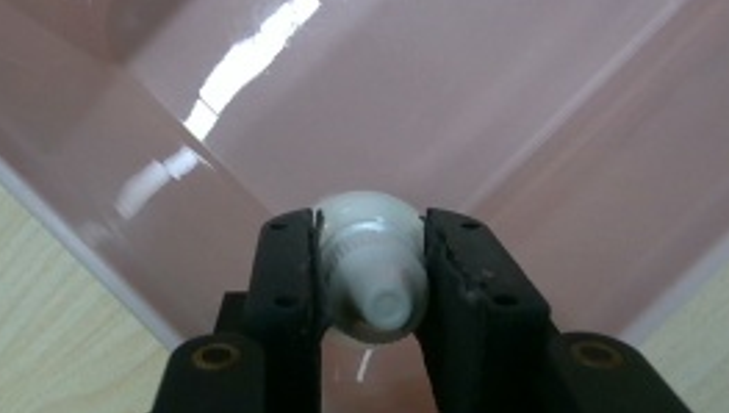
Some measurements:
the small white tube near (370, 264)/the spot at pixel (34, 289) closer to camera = The small white tube near (370, 264).
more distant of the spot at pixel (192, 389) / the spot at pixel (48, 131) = The spot at pixel (48, 131).
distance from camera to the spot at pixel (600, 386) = 6.6 centimeters.
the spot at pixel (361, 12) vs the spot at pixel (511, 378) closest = The spot at pixel (511, 378).
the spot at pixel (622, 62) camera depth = 21.3 centimeters.
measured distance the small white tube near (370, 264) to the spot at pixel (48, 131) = 6.8 centimeters.
